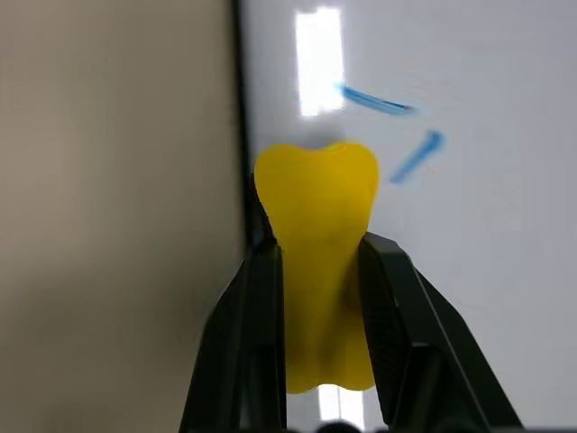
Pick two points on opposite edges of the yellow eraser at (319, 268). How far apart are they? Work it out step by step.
True span ≈ 5.9 cm
Endpoints: (316, 150), (323, 383)
Apparent span = sqrt((323 - 316)^2 + (383 - 150)^2) = 233 px
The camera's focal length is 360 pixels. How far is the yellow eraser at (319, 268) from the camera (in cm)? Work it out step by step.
Depth = focal length * true span / apparent span = 360 * 5.9 / 233 = 9.1 cm
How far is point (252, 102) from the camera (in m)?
0.107
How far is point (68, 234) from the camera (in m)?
0.092
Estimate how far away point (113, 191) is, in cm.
9.7
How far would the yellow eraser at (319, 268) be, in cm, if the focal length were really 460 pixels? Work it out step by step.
Depth = focal length * true span / apparent span = 460 * 5.9 / 233 = 11.6 cm
